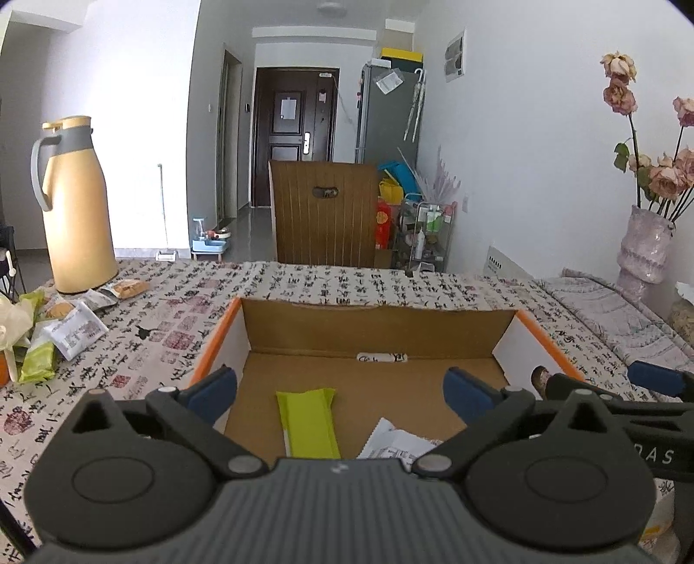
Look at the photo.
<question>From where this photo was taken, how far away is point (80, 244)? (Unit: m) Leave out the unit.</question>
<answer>0.417</answer>
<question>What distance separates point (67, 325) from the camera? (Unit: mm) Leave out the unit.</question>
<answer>305</answer>
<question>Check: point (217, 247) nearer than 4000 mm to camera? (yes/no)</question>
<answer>yes</answer>
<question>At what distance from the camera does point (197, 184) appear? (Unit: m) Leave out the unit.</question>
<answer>2.608</answer>
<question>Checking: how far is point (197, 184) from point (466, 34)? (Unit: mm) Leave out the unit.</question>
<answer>2482</answer>
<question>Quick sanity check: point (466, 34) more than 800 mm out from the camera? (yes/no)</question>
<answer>yes</answer>
